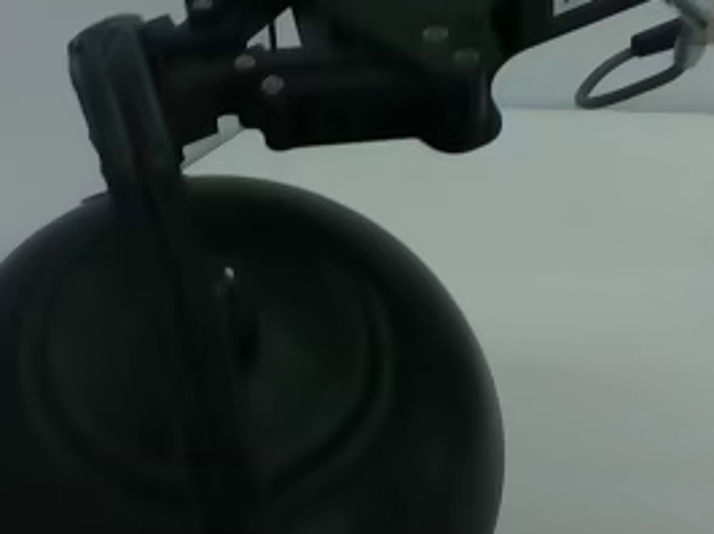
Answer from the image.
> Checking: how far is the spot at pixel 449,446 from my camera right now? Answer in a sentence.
It's roughly 33.5 centimetres from the lens.
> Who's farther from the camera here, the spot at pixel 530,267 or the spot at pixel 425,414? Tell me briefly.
Farther: the spot at pixel 530,267
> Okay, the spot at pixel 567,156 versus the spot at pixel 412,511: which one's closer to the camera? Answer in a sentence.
The closer one is the spot at pixel 412,511.
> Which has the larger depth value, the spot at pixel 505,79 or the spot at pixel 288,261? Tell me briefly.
the spot at pixel 505,79
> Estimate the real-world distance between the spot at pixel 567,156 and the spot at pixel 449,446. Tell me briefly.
Somewhere around 49.5 centimetres.
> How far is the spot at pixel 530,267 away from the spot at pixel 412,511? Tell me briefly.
36.0 centimetres
